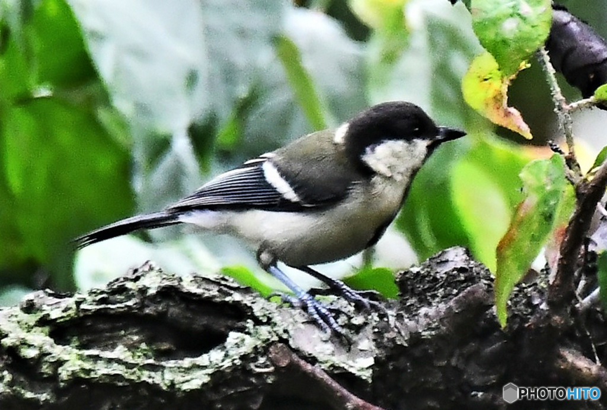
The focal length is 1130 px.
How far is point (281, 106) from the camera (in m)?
0.41
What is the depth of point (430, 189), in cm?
38.9
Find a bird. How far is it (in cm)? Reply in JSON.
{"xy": [311, 198], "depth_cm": 37.3}
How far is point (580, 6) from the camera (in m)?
0.40
